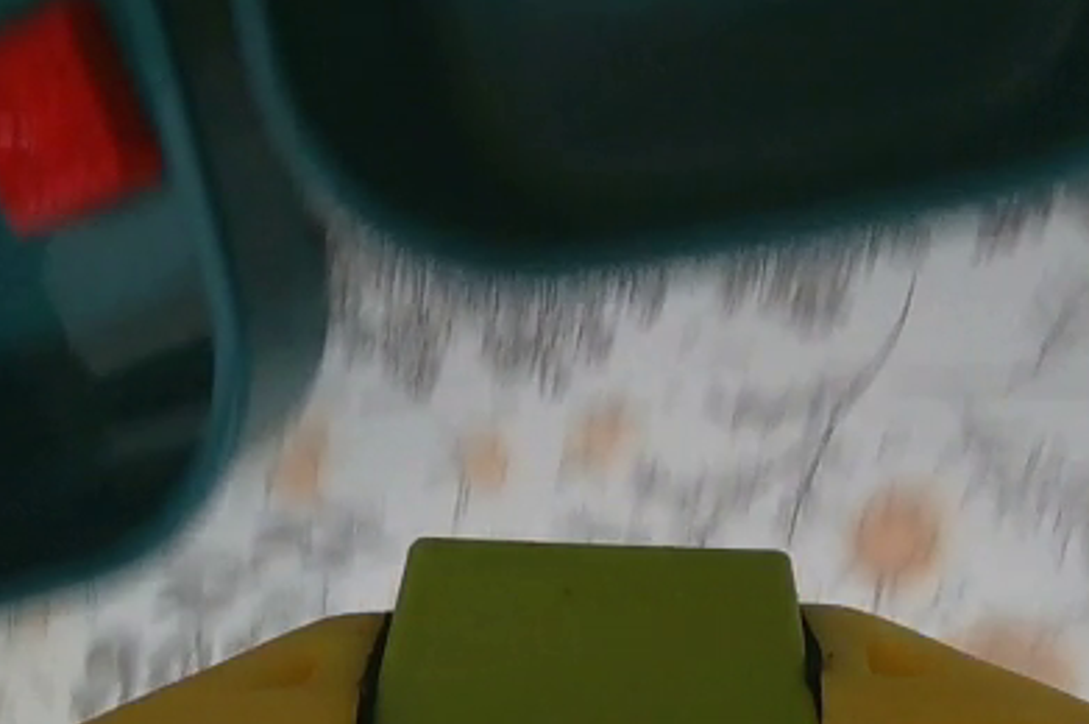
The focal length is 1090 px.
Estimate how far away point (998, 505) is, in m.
0.227
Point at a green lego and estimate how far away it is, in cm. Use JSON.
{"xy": [597, 717], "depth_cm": 6.8}
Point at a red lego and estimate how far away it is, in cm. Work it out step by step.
Pixel: (51, 107)
Endpoints: (14, 19), (94, 209)
Apparent size = sqrt((94 - 14)**2 + (209 - 19)**2) = 206 px
Physical size ~ 4.8 cm
Depth = focal length * physical size / apparent size = 1090 * 4.8 / 206 = 25.4 cm
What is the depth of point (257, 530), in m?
0.267
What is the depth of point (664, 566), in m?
0.080
